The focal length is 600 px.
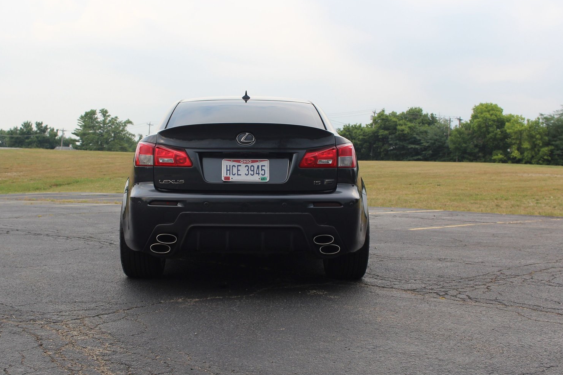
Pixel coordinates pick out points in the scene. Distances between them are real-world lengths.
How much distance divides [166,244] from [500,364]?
7.63 ft

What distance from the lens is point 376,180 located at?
34.3m

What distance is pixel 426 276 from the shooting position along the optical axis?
5351mm

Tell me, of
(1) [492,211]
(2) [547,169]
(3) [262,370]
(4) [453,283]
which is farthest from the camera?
(2) [547,169]

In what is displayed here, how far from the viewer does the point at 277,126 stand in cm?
444

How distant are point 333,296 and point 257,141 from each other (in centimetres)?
128

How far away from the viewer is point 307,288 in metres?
4.74

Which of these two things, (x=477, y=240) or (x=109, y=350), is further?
(x=477, y=240)

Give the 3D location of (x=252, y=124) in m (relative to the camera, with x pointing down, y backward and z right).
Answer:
(-0.47, -4.43, -0.22)

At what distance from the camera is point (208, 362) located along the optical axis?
9.80ft

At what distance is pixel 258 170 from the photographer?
14.3 ft

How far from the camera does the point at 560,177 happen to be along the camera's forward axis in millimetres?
37247

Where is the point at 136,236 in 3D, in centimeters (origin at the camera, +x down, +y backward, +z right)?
(36, -435, -106)

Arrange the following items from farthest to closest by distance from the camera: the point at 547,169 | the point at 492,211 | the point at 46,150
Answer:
the point at 46,150
the point at 547,169
the point at 492,211

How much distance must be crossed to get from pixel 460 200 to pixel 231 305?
18853 millimetres

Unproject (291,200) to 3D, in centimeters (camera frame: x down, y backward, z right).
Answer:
(9, -428, 7)

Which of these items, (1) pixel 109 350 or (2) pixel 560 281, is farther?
(2) pixel 560 281

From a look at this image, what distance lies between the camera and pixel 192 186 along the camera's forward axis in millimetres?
4310

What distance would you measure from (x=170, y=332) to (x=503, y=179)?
33145 mm

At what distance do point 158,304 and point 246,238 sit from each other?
76 centimetres

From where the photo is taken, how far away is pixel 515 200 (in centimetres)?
2139

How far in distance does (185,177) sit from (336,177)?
3.67 feet

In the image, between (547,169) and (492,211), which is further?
(547,169)
